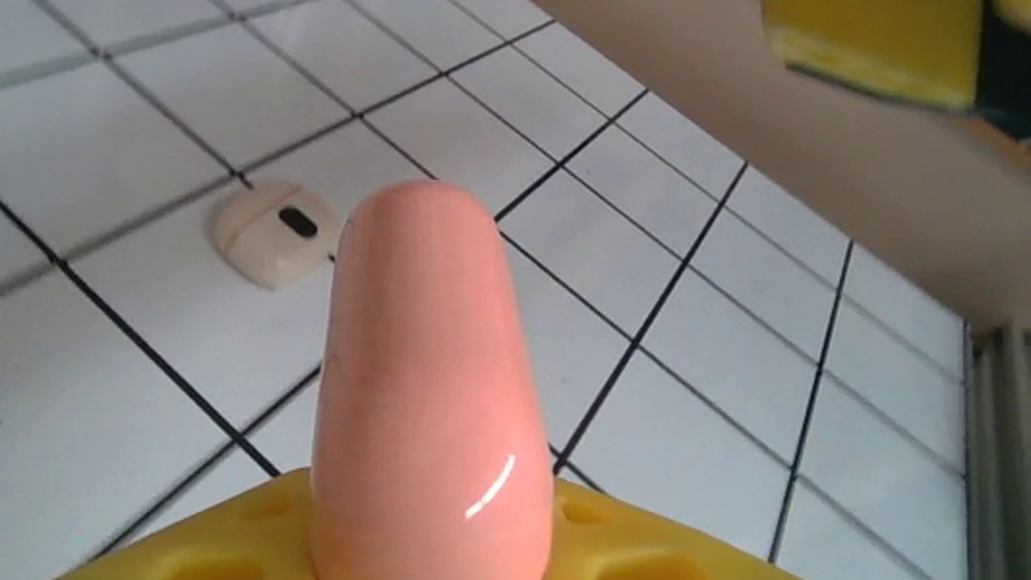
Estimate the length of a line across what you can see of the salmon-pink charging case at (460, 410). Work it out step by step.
Real span: about 2.0 cm
Endpoints: (318, 410), (538, 410)
Span in pixels = 538 - 318 = 220 px
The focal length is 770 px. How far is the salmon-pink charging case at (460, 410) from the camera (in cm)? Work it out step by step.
Depth = focal length * real span / span in pixels = 770 * 2.0 / 220 = 7.0 cm
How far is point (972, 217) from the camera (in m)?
0.609
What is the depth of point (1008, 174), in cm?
58.5
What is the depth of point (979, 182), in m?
0.597
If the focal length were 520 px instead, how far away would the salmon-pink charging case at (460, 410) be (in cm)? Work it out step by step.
Depth = focal length * real span / span in pixels = 520 * 2.0 / 220 = 4.7 cm
